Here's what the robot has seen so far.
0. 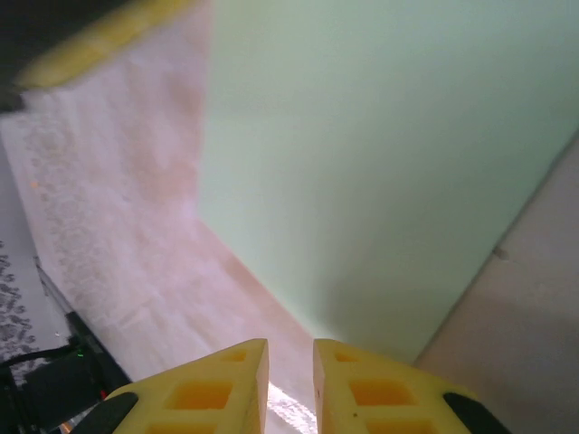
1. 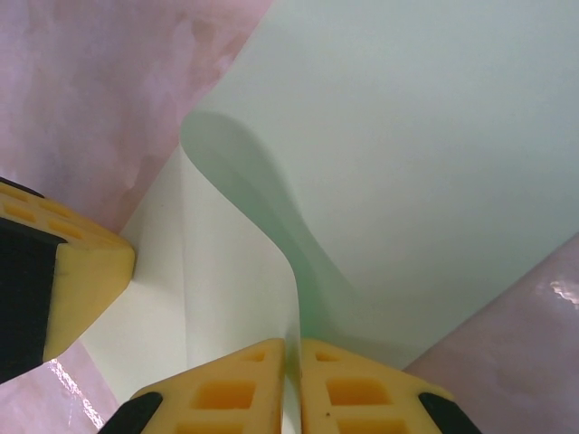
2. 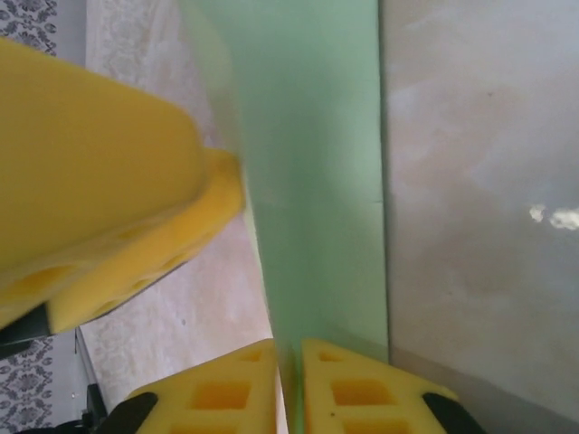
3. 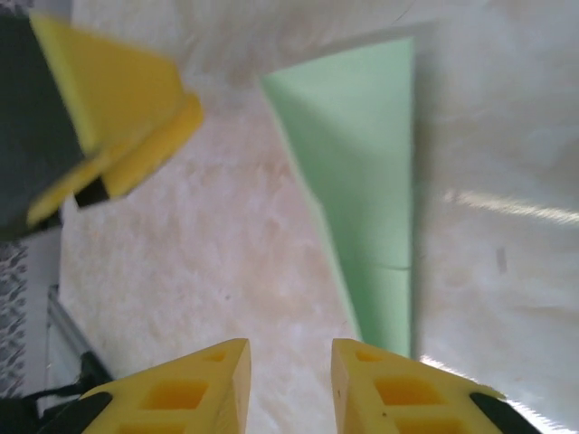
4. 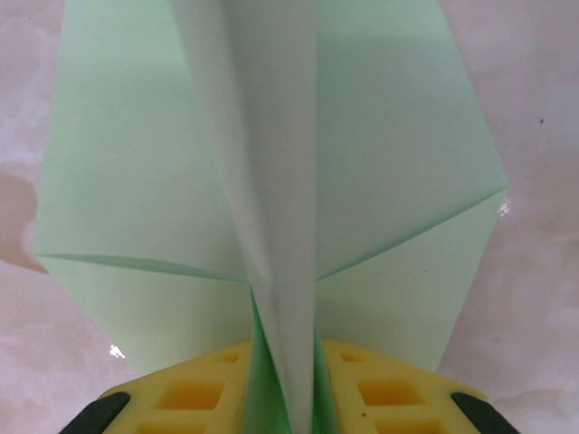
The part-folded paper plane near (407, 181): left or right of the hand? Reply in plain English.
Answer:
The part-folded paper plane near (407, 181) lies to the gripper's right.
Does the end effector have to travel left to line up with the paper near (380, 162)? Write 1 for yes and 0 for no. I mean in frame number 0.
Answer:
0
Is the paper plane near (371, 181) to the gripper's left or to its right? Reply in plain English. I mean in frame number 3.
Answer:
To line up with the paper plane near (371, 181), the gripper must shift right.
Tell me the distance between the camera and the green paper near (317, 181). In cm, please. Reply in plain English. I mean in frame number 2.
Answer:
From the lens, the green paper near (317, 181) is about 9 centimeters away.
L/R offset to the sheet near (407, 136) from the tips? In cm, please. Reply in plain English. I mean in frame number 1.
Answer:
Centering the tool tip on the sheet near (407, 136) calls for a sideways translation of 3 centimeters to the right.
